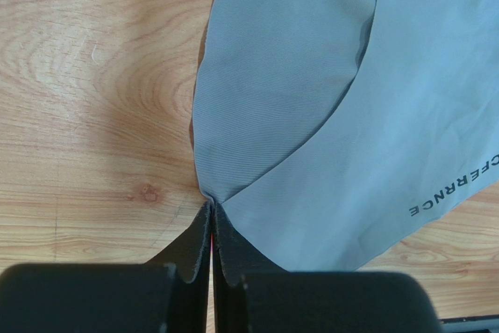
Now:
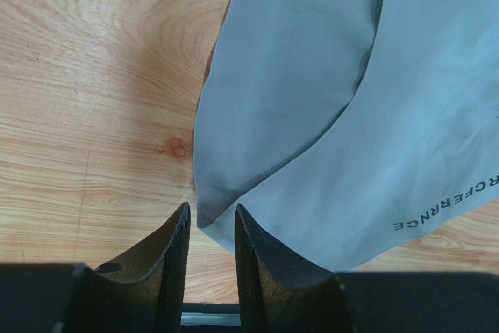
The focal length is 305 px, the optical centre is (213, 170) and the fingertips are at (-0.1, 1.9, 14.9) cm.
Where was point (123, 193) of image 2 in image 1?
[97, 242]
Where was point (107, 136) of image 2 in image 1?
[74, 189]
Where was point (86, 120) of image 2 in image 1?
[50, 175]
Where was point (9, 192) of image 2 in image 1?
out of view
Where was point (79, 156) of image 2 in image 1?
[47, 211]
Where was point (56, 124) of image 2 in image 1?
[20, 182]
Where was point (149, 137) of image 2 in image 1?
[117, 185]
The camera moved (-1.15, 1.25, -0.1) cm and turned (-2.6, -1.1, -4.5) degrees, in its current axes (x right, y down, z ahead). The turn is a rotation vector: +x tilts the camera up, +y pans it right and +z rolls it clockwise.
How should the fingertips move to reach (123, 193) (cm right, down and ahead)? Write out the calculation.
In image 1: (97, 242)
Lens distortion: small
With the camera's turn undone = (97, 242) rotated by (2.6, 1.1, 4.5) degrees = (100, 218)
Parallax in y = 218 − 193 = 25 px
Pixels from centre = 218 − 170 = 48 px
Depth = (focal length × move down − pixels from centre × move ahead) / parallax = (305 × 1.25 − 48 × (-0.1)) / 25 = (381.25 − (-4.8)) / 25 = 386.05 / 25 = 15.4 cm
Right of the camera = (x − centre x) × depth / focal length = (123 − 213) × 15.4 / 305 = -4.5 cm
Down from the camera = (y − centre y) × depth / focal length = (193 − 170) × 15.4 / 305 = 1.2 cm
Offset = (right, down, depth) − fingertips = (-4.5, 1.2, 15.4) − (-0.1, 1.9, 14.9) = (-4.4, -0.7, 0.5) cm
Would closing now pinch that exact spot? maybe
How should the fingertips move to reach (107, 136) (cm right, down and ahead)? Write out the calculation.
In image 1: (74, 189)
Lens distortion: small
With the camera's turn undone = (74, 189) rotated by (2.6, 1.1, 4.5) degrees = (81, 164)
Parallax in y = 164 − 136 = 28 px
Pixels from centre = 164 − 170 = -6 px
Depth = (focal length × move down − pixels from centre × move ahead) / parallax = (305 × 1.25 − (-6) × (-0.1)) / 28 = (381.25 − 0.6) / 28 = 380.65 / 28 = 13.6 cm
Right of the camera = (x − centre x) × depth / focal length = (107 − 213) × 13.6 / 305 = -4.7 cm
Down from the camera = (y − centre y) × depth / focal length = (136 − 170) × 13.6 / 305 = -1.5 cm
Offset = (right, down, depth) − fingertips = (-4.7, -1.5, 13.6) − (-0.1, 1.9, 14.9) = (-4.6, -3.4, -1.3) cm
Would closing now pinch that exact spot? no
